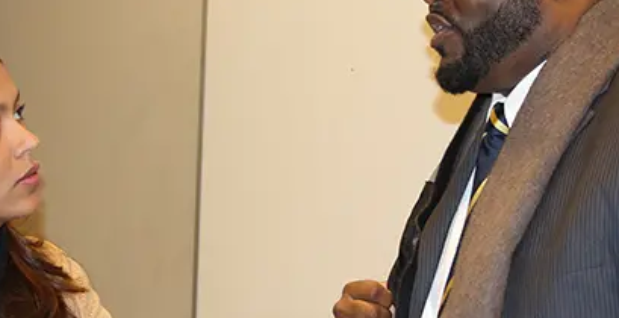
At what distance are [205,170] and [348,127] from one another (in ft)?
1.44

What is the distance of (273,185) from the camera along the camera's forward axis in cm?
277

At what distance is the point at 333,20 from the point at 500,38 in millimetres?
1196

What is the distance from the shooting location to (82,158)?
10.4ft

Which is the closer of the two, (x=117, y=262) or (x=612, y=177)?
(x=612, y=177)

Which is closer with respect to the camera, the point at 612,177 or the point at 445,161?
the point at 612,177

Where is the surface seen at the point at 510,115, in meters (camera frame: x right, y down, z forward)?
(0.26, -0.05, 1.53)

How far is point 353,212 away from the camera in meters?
2.63

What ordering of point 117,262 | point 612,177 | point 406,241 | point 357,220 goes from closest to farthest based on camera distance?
point 612,177 < point 406,241 < point 357,220 < point 117,262

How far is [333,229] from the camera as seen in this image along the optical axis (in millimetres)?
2662

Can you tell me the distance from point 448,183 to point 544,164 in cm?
30

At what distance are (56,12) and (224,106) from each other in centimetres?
67

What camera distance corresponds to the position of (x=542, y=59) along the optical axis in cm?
151

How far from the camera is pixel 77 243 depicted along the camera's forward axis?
3.18m

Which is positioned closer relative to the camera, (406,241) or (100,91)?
(406,241)

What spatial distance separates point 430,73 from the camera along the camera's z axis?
2.53 metres

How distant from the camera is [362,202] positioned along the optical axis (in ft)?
8.58

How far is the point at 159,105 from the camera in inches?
118

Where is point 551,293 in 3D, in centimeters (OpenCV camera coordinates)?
(25, 14, 125)

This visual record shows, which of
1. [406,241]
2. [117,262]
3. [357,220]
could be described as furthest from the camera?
[117,262]

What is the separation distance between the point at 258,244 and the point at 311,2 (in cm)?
57

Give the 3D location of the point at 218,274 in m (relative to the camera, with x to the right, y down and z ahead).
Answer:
(-0.22, 0.28, 2.87)

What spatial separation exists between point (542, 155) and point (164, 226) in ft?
5.83
